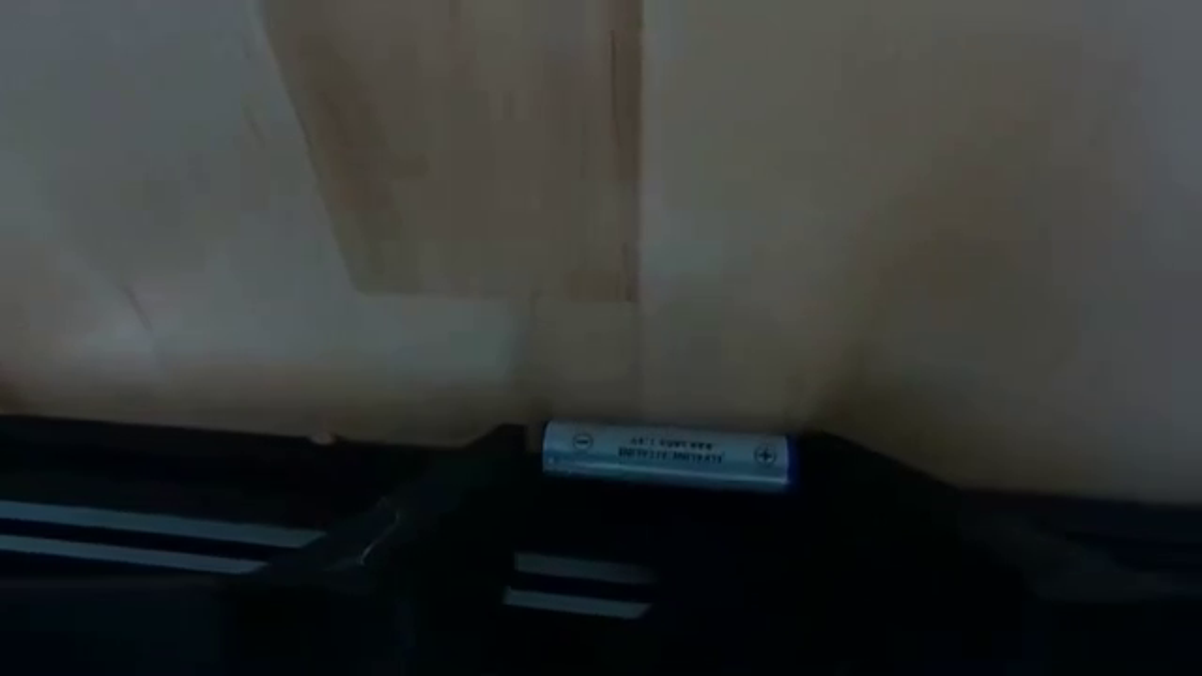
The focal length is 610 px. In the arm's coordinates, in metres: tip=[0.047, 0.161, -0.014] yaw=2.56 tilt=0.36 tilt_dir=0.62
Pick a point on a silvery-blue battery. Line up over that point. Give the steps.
Silvery-blue battery: at (667, 451)
Spot straight below the gripper: (665, 446)
Offset right in the image ≈ 0.001 m
Offset up in the image ≈ 0.011 m
Image right, in the arm's axes = (cos(yaw), sin(yaw)) = (cos(2.56), sin(2.56)) = (-0.836, 0.549)
Image up, in the arm's axes = (-sin(yaw), cos(yaw)) = (-0.549, -0.836)
Move = offset right × image right + offset up × image up = 0.001 × (-0.836, 0.549) + 0.011 × (-0.549, -0.836) = (-0.007, -0.009) m
Target = tip + move = (0.047, 0.161) + (-0.007, -0.009) = (0.040, 0.152) m
Distance to move = √((-0.007)² + (-0.009)²) = 0.011 m
Lined up to begin with (within 0.02 m)? 0.011 < 0.02, so yes
